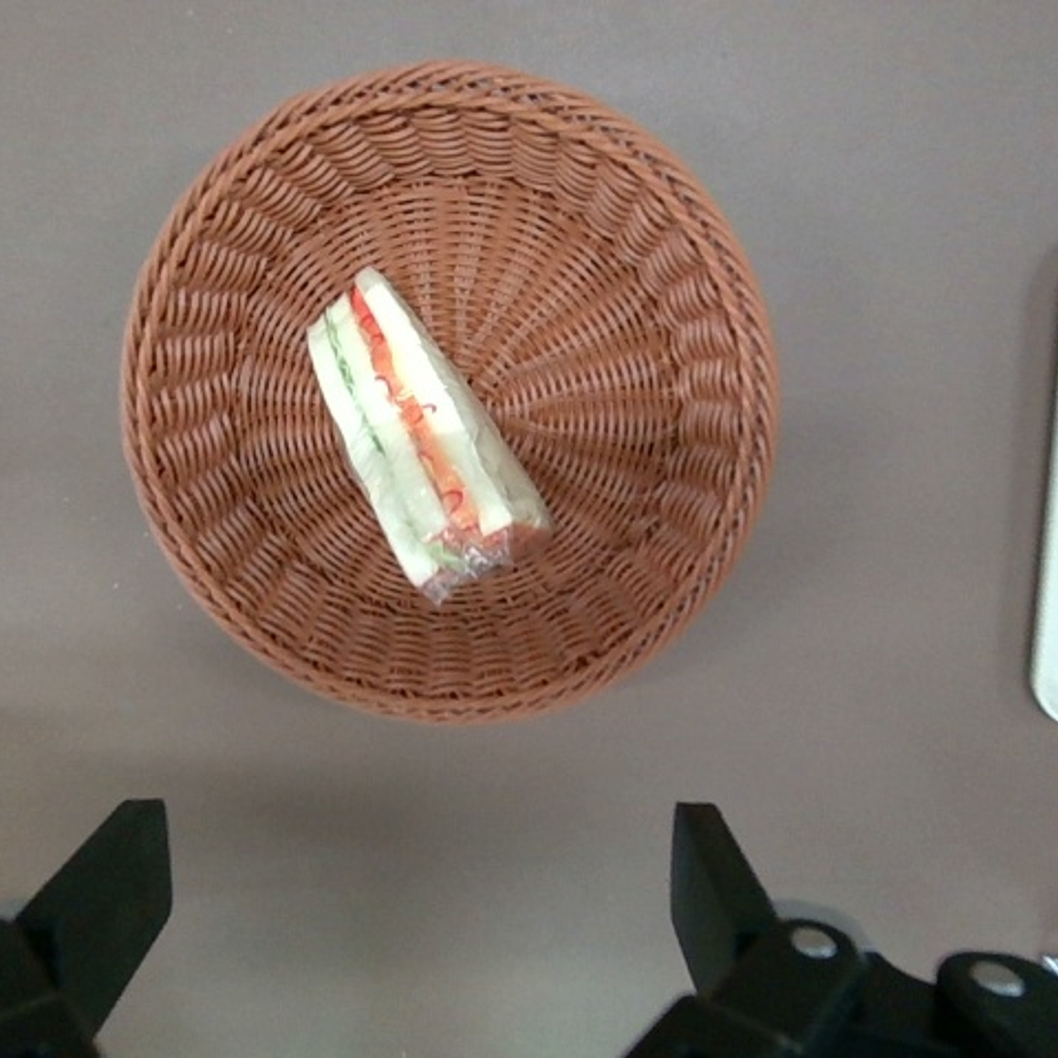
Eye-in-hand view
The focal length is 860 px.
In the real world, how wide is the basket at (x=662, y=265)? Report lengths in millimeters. The basket at (x=662, y=265): about 287 millimetres.
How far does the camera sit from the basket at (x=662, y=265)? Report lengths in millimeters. Estimated at 378 millimetres.
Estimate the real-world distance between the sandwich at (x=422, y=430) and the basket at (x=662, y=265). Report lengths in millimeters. Approximately 136 millimetres.
